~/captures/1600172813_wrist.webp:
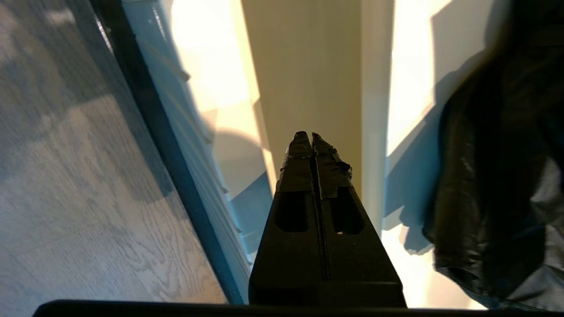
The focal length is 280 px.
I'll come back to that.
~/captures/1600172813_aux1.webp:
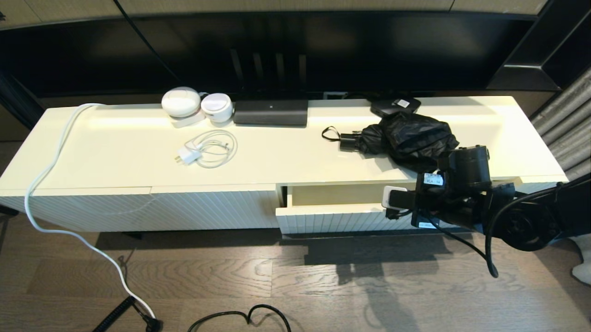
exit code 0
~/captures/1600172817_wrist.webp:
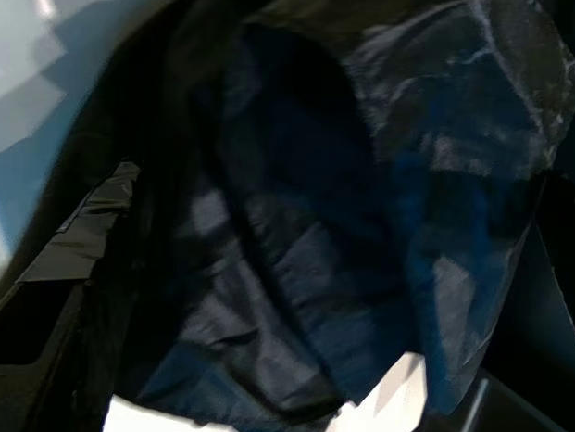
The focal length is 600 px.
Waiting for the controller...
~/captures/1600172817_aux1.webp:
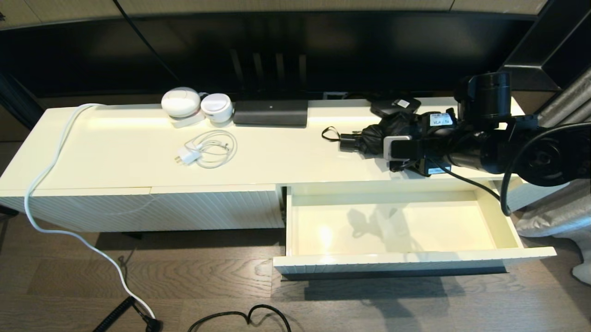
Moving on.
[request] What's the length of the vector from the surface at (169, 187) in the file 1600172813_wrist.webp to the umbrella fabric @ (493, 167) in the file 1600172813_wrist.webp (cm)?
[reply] About 52.6 cm
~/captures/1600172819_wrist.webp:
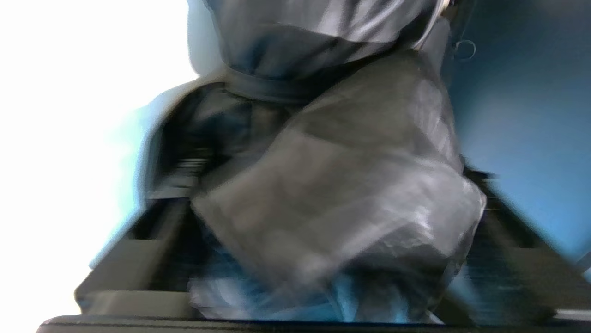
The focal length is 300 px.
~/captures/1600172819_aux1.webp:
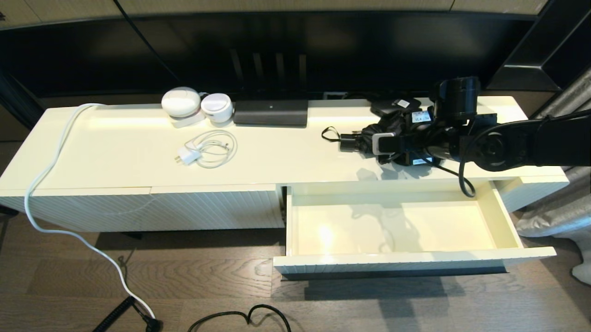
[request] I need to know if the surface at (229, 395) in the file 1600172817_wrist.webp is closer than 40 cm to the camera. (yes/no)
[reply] Yes
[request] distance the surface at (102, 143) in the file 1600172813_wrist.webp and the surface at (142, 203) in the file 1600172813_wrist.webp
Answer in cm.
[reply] About 13.5 cm
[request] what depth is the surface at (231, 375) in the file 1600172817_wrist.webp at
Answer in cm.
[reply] About 15.6 cm
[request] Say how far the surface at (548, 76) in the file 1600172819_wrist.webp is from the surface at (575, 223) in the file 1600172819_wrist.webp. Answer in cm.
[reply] About 15.2 cm
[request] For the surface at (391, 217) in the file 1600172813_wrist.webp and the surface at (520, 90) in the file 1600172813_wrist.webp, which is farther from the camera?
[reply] The surface at (391, 217) in the file 1600172813_wrist.webp
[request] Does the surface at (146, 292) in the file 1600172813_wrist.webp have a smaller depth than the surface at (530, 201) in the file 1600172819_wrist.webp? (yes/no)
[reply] No
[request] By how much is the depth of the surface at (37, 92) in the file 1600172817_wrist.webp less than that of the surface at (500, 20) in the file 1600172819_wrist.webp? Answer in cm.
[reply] 11.4 cm
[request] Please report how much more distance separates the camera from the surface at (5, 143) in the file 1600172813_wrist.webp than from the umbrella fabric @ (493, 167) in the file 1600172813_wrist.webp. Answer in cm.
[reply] About 26.4 cm
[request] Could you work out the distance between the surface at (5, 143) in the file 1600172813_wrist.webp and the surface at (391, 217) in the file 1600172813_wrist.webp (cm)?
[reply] About 51.1 cm
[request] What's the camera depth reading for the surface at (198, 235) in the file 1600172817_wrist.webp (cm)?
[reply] About 14.5 cm
